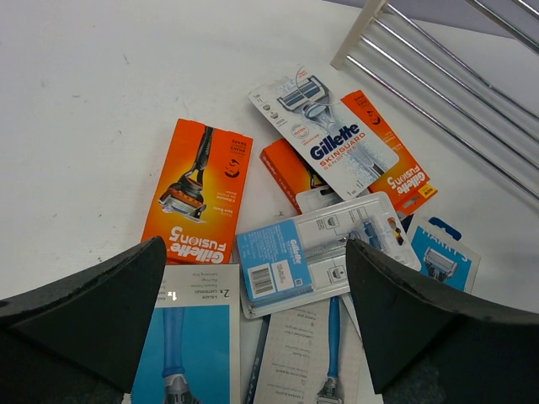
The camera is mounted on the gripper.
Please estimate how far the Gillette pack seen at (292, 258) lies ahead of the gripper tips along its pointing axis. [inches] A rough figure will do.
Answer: 4 inches
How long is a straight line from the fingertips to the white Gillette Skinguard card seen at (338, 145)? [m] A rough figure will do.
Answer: 0.31 metres
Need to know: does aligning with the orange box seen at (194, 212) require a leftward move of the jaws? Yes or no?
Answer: yes
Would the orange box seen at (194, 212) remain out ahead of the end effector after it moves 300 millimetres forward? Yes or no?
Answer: no
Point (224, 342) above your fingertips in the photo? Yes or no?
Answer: no
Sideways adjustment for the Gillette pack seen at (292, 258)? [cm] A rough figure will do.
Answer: right 3 centimetres
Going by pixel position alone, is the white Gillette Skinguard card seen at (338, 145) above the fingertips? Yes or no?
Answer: yes
